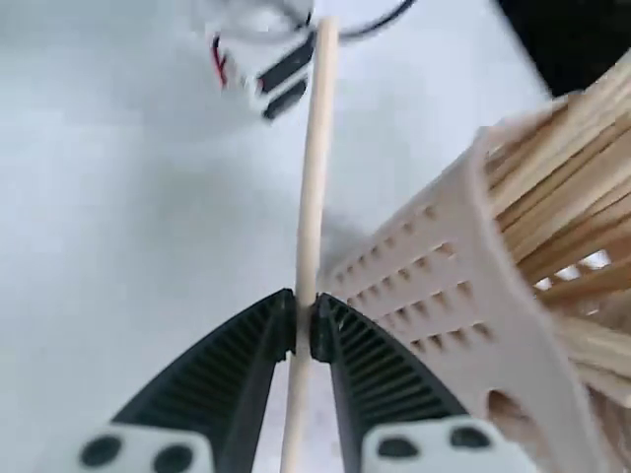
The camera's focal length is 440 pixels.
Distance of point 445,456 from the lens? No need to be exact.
7 centimetres
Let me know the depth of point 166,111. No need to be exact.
29 centimetres
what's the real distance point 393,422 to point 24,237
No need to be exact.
23 centimetres
